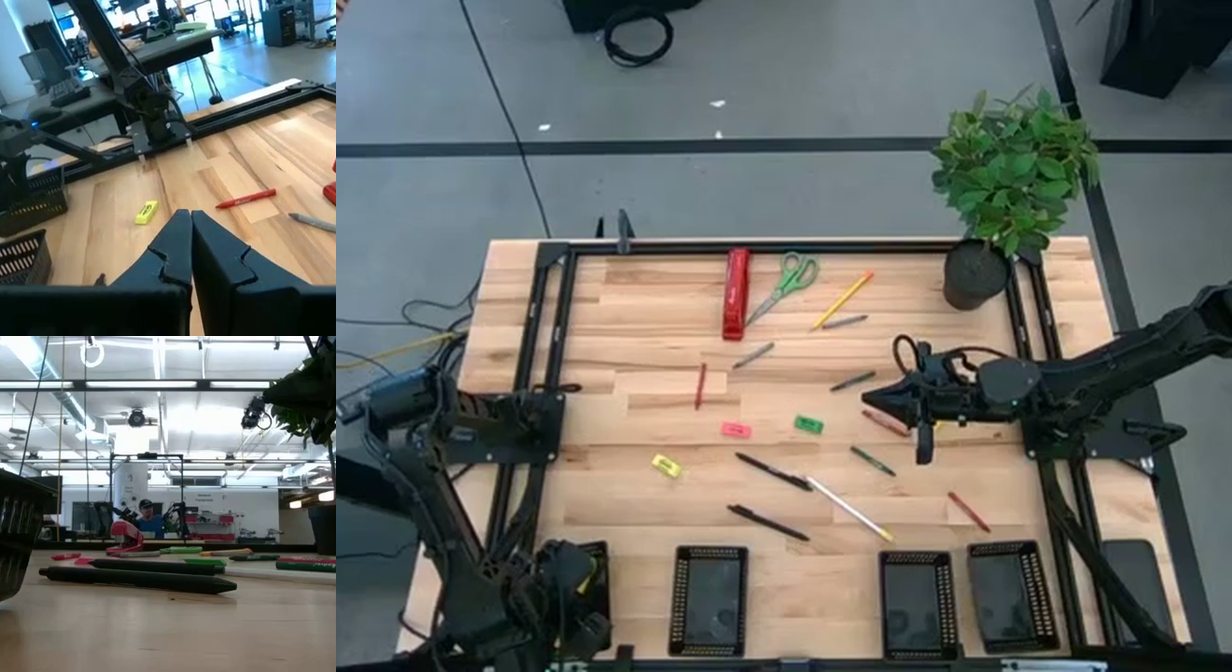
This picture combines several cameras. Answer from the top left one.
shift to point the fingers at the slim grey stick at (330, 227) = 17.9 cm to the right, 12.6 cm down
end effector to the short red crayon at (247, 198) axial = 29.5 cm
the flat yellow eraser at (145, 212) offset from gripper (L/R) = 3.9 cm to the left
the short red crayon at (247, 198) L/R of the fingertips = right
